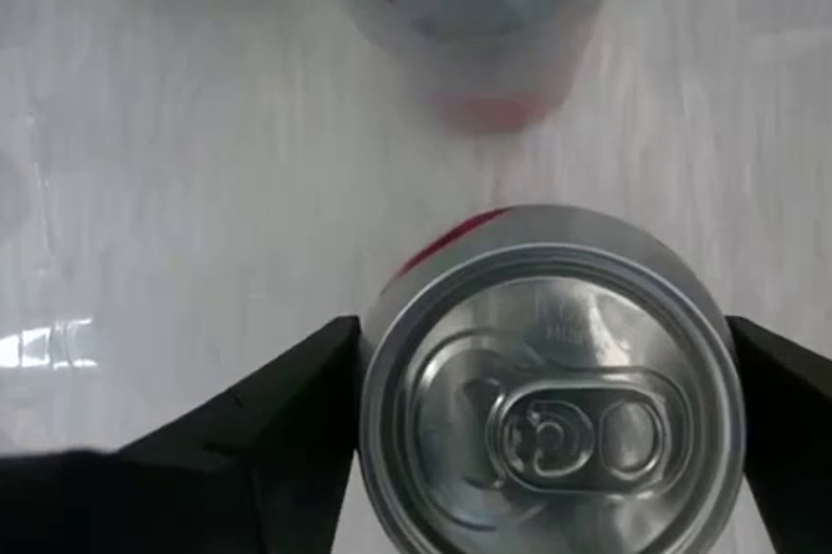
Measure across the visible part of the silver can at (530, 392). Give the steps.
Real size: about 5.9 cm
Endpoints: (362, 391), (741, 394)
Size in the image = sqrt((741 - 362)^2 + (394 - 391)^2) = 379 px
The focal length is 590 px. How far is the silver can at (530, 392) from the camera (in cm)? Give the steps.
Depth = focal length * real size / size in the image = 590 * 5.9 / 379 = 9.2 cm
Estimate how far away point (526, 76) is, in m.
0.139
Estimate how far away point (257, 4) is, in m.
0.210
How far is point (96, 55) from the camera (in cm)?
21.3
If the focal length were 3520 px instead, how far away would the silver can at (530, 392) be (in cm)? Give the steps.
Depth = focal length * real size / size in the image = 3520 * 5.9 / 379 = 54.8 cm
